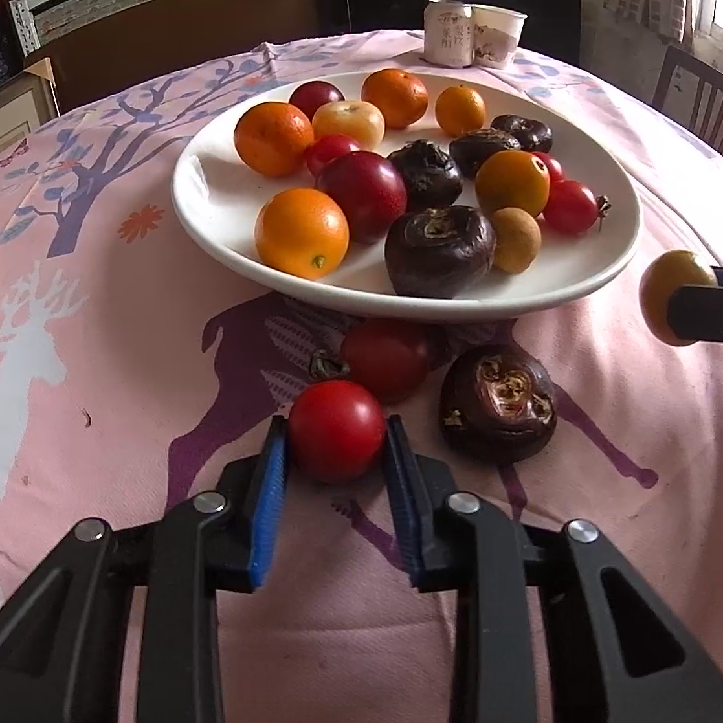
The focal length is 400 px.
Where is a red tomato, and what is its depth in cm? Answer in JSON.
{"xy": [336, 430], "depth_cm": 10.6}
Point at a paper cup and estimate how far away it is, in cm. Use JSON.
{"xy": [500, 36], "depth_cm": 36.9}
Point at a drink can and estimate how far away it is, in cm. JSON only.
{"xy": [447, 31], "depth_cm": 37.0}
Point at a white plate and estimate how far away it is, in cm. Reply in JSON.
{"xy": [210, 208], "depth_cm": 18.7}
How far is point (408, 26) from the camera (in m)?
0.92
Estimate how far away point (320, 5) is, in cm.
87.9
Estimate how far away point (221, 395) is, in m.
0.14
